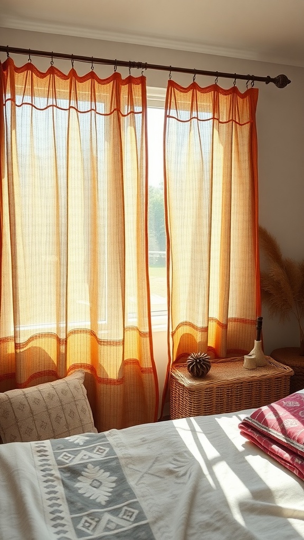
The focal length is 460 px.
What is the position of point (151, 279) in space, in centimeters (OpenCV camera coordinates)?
(0, 6, 308)

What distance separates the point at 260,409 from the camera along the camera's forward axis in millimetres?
1862

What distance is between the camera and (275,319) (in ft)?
11.1

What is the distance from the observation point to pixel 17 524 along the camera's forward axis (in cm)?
128

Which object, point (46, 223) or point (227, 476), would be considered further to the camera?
point (46, 223)

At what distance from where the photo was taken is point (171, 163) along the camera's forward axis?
9.35ft

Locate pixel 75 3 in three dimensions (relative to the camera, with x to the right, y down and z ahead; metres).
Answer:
(-0.40, -1.41, 2.42)

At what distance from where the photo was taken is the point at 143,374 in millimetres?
2832

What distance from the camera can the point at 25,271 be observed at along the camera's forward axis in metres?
2.57

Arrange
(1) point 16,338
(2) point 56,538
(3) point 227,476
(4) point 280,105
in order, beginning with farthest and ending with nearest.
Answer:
(4) point 280,105 > (1) point 16,338 > (3) point 227,476 > (2) point 56,538

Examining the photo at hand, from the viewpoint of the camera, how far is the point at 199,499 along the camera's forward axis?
142cm

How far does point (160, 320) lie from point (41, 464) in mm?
1578

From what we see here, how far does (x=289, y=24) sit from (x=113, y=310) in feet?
6.47

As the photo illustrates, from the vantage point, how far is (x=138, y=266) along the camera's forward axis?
109 inches

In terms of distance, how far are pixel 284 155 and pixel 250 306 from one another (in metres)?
1.12

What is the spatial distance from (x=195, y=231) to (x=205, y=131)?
0.64m

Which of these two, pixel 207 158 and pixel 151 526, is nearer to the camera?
pixel 151 526

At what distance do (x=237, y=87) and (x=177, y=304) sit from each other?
1.52 meters

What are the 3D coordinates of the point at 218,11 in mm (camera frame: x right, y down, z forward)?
(364, -1421, 2521)

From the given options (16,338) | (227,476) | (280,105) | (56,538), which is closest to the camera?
(56,538)

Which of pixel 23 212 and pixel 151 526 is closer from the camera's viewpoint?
pixel 151 526

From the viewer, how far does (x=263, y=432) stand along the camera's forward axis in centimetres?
173

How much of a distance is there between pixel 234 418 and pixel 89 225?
1352 mm
